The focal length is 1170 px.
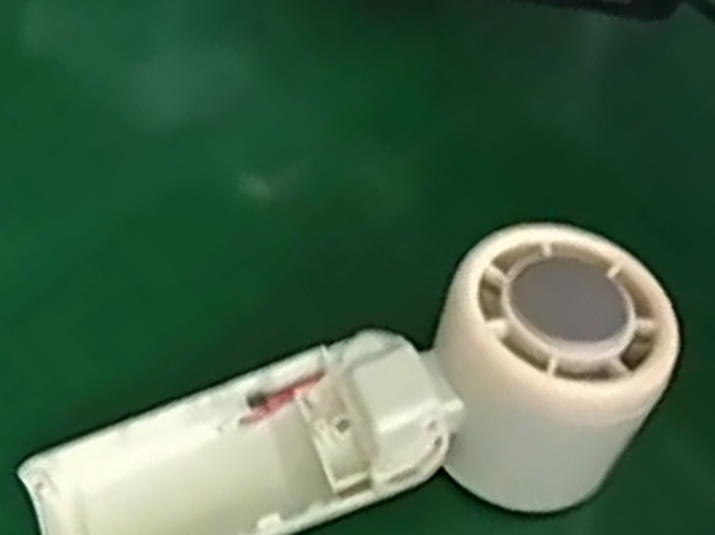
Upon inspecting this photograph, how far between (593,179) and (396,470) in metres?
0.221

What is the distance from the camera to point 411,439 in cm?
29.1

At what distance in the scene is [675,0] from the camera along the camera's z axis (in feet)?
1.199

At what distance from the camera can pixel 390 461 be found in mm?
290

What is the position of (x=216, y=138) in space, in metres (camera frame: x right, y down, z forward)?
(-0.080, -0.073, 0.650)

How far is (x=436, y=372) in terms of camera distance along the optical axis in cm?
29.7

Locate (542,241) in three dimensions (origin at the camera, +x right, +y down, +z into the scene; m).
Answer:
(0.048, -0.007, 0.310)

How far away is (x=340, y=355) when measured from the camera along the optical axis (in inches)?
12.03

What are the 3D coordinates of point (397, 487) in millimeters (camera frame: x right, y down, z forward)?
(10, 54, 292)

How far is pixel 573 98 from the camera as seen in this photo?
47.4cm

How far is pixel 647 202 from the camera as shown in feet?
1.515

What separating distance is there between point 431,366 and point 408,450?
0.074ft

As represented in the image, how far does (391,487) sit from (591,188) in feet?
0.727

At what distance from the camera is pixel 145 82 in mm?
641

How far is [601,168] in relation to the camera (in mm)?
473

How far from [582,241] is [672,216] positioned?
15.9cm
